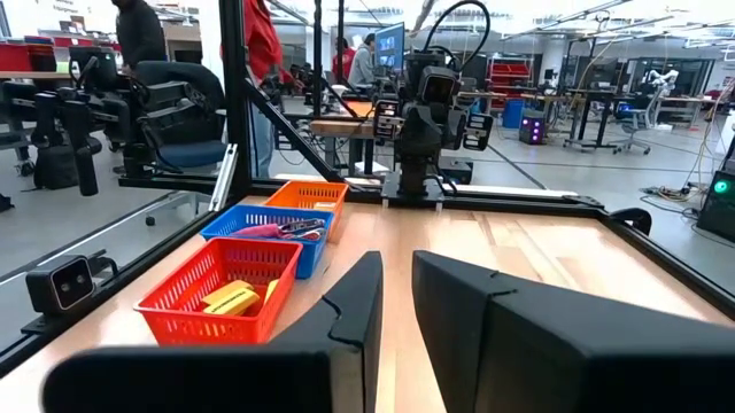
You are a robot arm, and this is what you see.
At what distance from the camera does the tools at pixel (x=270, y=230) appear? -> It's 0.5 metres away.
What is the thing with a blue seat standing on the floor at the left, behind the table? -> It is an office chair.
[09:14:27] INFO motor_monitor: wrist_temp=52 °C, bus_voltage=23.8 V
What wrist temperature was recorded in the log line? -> The recorded wrist temperature was 52 °C.
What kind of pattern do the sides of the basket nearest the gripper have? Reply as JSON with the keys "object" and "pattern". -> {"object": "basket nearest the gripper", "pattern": "grid of small holes"}
Are the camera and the blocks at pixel (x=230, y=301) less than 0.17 metres apart? (Y/N) -> N
distance pixel (x=650, y=141) and the blocks at pixel (x=230, y=301) -> Looks like 6.4 metres.
dist pixel (x=639, y=87) to the tools at pixel (x=270, y=230)? -> Roughly 5.7 metres in a straight line.
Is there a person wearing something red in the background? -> Yes, someone in a red top is standing behind the table.
